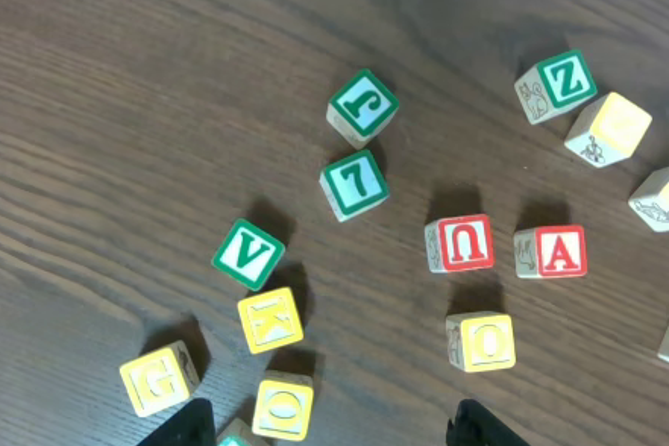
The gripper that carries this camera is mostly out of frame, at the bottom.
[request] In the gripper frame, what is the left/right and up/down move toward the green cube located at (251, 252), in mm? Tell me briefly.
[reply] Shift 43 mm left and 46 mm down.
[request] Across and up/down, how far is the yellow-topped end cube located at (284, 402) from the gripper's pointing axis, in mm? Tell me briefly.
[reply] It's 24 mm left and 119 mm down.
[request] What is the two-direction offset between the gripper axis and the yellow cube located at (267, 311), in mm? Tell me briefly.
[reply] Go 33 mm left and 75 mm down.
